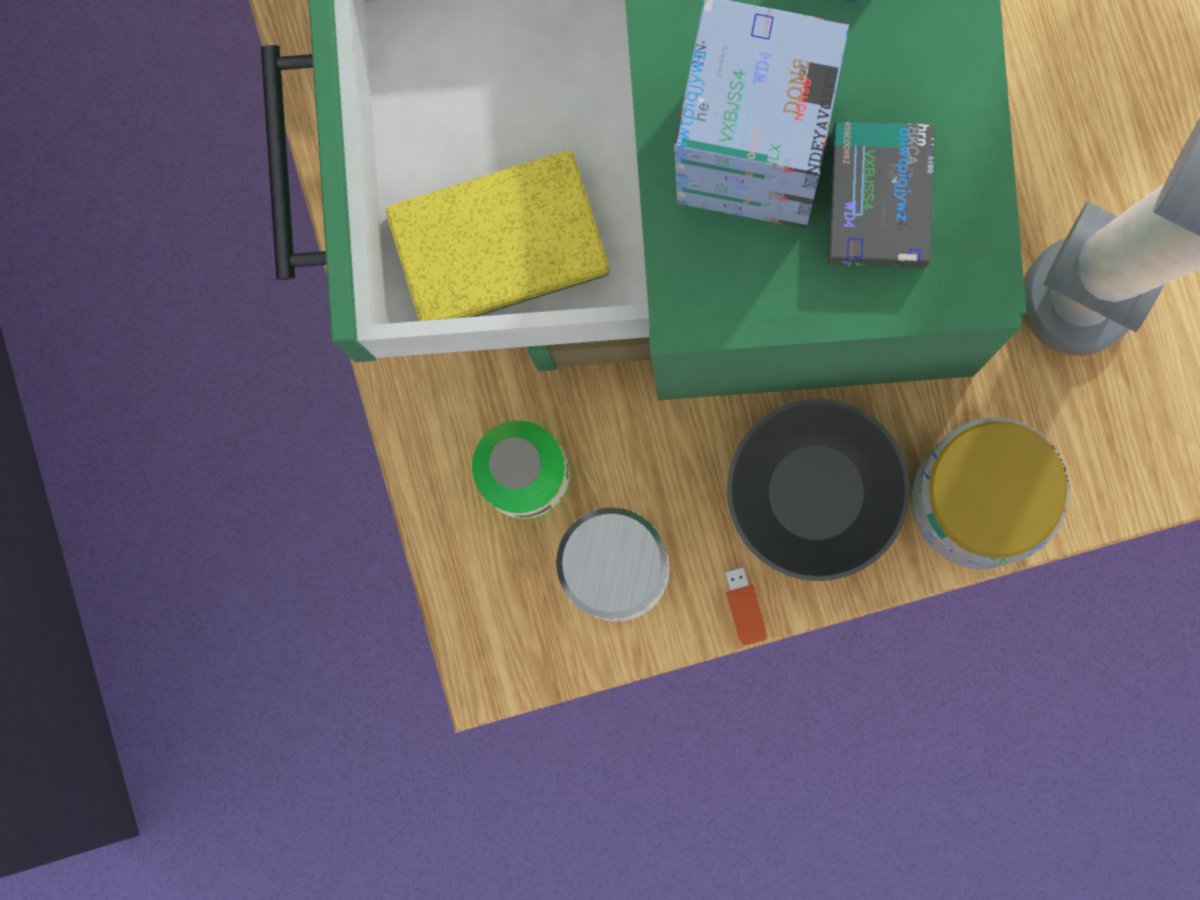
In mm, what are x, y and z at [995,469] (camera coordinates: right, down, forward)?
(233, 12, 1888)

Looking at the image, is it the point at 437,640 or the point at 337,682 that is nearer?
the point at 437,640

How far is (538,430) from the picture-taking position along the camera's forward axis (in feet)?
6.332

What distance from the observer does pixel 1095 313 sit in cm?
190.6

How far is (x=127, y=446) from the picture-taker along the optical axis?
9.096 feet

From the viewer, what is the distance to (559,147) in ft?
6.135

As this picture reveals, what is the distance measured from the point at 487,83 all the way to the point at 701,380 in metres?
0.216

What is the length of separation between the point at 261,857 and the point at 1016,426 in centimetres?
107.4

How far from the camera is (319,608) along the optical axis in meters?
2.758

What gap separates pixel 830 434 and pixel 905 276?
29.6 cm

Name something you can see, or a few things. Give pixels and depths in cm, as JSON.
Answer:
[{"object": "sponge", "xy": [498, 239], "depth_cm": 184.2}, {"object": "can", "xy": [612, 564], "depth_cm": 189.0}]

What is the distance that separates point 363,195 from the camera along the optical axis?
1781 mm

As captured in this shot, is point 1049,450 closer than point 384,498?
Yes

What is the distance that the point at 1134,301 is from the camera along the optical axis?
1.824 meters

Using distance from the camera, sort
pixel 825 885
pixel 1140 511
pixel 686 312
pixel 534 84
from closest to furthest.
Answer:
pixel 686 312
pixel 534 84
pixel 1140 511
pixel 825 885

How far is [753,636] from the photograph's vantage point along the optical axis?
1997 millimetres

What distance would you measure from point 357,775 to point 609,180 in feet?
3.298

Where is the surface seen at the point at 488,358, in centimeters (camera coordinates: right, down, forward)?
(-7.1, -5.8, 202.3)
